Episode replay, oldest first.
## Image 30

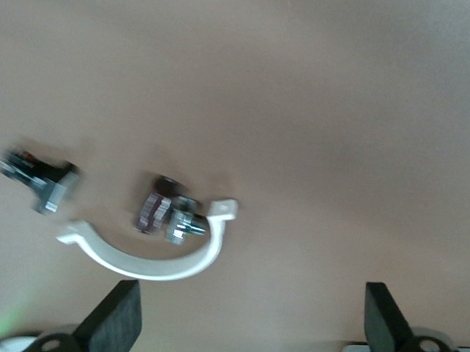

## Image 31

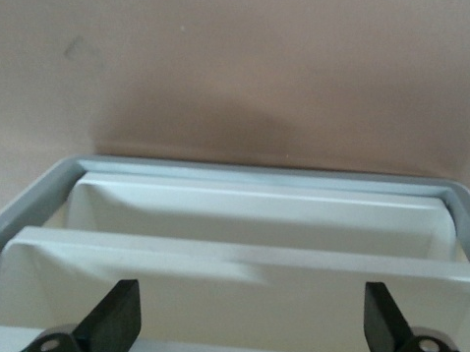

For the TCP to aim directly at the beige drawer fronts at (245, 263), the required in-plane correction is 0.6 cm to the left and 0.7 cm up.
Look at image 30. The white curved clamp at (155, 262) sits 33.7 cm from the gripper's fingertips.
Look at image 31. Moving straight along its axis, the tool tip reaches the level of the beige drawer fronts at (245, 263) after 3.0 cm.
